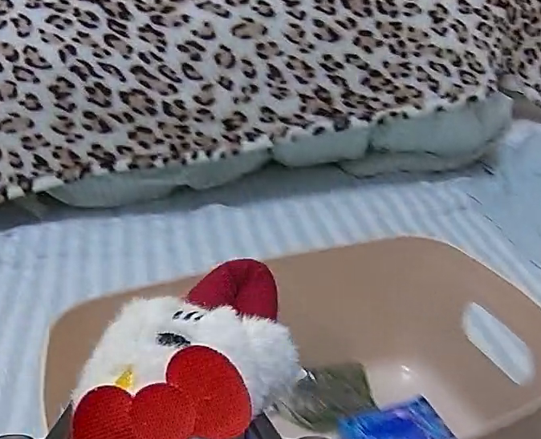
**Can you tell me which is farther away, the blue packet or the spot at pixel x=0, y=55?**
the spot at pixel x=0, y=55

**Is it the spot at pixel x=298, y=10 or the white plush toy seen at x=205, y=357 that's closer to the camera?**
the white plush toy seen at x=205, y=357

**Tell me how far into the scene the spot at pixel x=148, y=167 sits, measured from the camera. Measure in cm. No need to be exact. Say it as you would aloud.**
seventy-two centimetres

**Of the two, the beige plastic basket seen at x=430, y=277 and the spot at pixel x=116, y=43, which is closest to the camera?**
the beige plastic basket seen at x=430, y=277

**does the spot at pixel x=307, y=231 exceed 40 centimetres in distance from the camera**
yes

